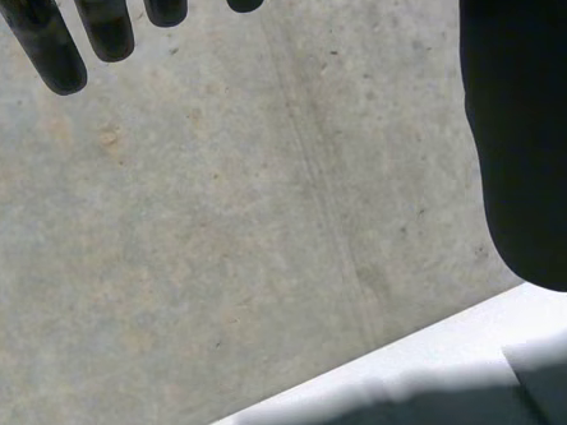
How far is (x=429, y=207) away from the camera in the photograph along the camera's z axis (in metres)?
0.756

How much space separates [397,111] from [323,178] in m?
0.147

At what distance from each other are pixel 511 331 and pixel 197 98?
1.689ft

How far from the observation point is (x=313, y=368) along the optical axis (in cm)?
72.5

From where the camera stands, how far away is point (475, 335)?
2.291 feet

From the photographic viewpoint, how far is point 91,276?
0.638 metres

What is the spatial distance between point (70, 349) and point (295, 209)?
0.349 metres

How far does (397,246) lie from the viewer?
0.748m

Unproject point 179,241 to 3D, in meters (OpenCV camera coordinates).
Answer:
(-0.139, 0.039, 0.664)

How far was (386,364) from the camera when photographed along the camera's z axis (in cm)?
69.7

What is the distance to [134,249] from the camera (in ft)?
2.130

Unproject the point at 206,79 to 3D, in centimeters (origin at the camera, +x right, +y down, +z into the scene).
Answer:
(-10.2, -17.5, 65.4)

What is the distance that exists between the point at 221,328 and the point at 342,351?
0.183 meters

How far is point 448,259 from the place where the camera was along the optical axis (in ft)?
2.533

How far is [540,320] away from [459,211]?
189 mm

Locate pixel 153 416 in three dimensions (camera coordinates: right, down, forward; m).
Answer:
(-0.176, 0.276, 0.672)

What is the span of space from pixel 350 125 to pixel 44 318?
48.4cm

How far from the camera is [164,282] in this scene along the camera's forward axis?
0.663m
